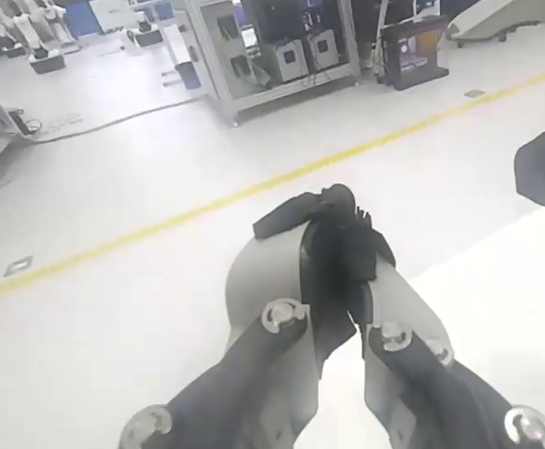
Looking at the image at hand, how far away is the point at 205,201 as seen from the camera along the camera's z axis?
2.316 m

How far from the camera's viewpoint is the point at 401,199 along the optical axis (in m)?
1.784

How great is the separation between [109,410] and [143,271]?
27.82 inches

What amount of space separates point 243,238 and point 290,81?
1776 millimetres

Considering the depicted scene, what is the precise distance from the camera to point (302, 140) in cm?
265.4

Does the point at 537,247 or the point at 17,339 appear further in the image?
the point at 17,339

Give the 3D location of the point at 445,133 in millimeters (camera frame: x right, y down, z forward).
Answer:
(1069, -555, 2178)

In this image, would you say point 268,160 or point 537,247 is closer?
point 537,247

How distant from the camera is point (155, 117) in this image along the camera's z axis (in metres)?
4.024

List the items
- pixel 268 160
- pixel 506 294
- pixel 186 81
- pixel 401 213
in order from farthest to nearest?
pixel 186 81
pixel 268 160
pixel 401 213
pixel 506 294

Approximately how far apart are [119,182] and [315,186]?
148.6cm

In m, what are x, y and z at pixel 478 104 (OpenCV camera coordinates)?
(1.404, -0.811, 2.371)

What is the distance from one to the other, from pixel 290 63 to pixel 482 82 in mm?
1503

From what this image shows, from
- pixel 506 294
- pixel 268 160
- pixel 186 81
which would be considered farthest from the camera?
pixel 186 81

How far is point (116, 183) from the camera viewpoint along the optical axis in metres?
2.906

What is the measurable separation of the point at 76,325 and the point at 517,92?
2867 mm

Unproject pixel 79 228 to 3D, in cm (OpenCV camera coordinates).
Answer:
(-106.9, 3.0, 247.3)

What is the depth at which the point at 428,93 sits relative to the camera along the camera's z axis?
274.2cm

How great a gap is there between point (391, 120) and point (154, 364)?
2.036m

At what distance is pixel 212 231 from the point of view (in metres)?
2.044

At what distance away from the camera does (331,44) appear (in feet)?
10.209

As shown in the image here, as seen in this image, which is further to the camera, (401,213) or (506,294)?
(401,213)

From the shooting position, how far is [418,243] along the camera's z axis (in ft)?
4.911
